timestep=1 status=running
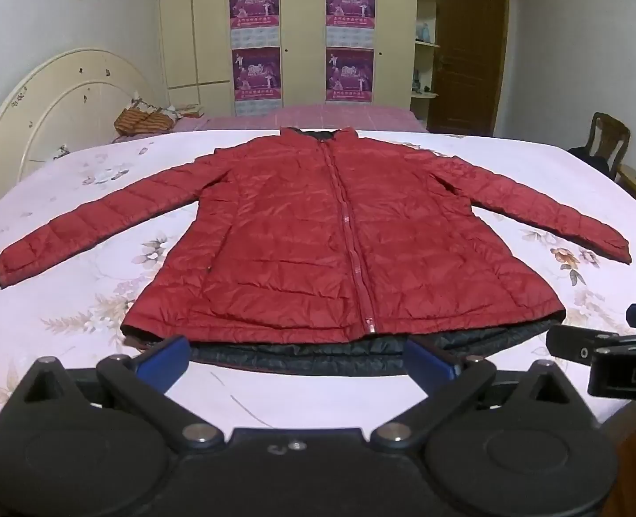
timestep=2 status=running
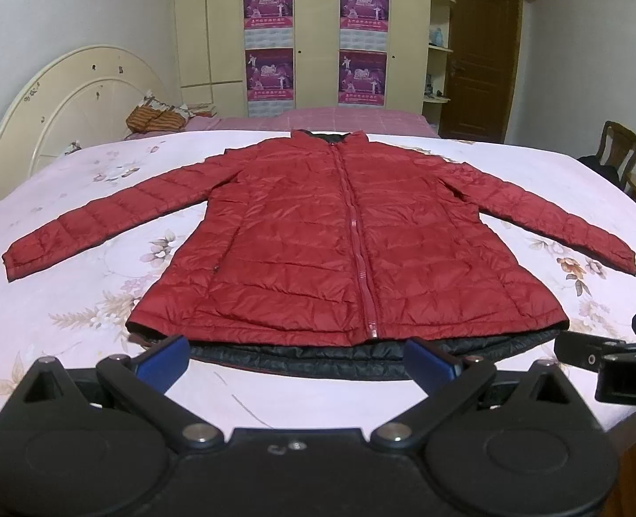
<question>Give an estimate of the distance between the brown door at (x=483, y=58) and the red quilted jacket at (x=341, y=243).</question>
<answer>3.336 m</answer>
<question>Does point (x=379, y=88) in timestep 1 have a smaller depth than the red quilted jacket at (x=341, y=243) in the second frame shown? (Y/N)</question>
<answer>N</answer>
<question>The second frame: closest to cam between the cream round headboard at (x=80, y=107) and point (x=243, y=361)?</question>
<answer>Point (x=243, y=361)</answer>
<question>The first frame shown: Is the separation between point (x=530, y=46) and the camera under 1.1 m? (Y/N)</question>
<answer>N</answer>
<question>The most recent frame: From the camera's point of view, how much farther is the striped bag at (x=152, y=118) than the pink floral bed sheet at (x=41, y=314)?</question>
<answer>1.391 m</answer>
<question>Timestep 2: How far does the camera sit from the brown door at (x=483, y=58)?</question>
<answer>2.556 m</answer>
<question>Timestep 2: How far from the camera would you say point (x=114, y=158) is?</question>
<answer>0.720 m</answer>
